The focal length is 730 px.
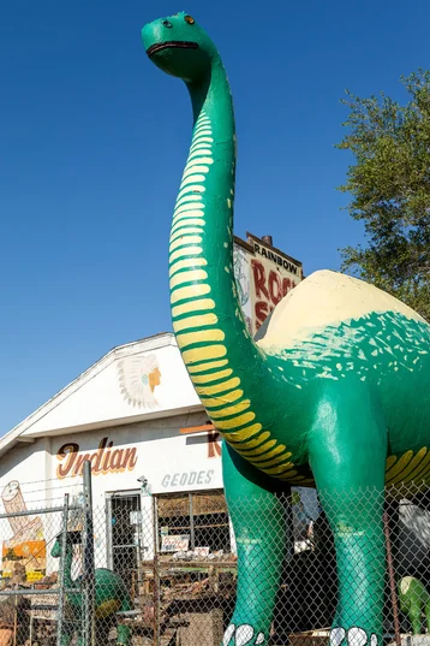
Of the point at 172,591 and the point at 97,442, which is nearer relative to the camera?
the point at 172,591

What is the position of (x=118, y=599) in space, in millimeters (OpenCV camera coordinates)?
(-1186, 3388, 8966)

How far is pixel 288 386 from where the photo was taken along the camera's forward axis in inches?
203

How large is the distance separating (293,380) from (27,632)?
737cm

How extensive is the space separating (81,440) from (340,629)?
470 inches

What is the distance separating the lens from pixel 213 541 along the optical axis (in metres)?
15.2

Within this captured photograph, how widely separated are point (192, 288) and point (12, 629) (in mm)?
7467

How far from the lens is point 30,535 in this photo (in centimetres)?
1637

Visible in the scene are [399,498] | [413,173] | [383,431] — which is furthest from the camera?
[413,173]

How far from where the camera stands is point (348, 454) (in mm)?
5018

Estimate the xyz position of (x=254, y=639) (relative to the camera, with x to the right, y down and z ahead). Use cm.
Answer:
(28, 230, 531)

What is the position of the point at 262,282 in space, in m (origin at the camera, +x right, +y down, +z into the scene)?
(0.64, -0.55, 9.84)

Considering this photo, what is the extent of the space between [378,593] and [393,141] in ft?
40.8

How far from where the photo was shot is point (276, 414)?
5046 mm

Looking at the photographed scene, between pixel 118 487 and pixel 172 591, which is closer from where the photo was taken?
pixel 172 591

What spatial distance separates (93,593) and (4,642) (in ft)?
15.2

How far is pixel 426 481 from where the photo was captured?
6.39 metres

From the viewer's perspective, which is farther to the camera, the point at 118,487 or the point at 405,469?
the point at 118,487

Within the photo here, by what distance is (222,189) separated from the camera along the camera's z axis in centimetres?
518

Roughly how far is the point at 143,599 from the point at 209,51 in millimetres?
6232

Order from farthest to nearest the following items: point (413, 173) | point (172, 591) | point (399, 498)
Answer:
point (413, 173), point (172, 591), point (399, 498)

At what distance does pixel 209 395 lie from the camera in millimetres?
4865

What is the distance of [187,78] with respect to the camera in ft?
18.2
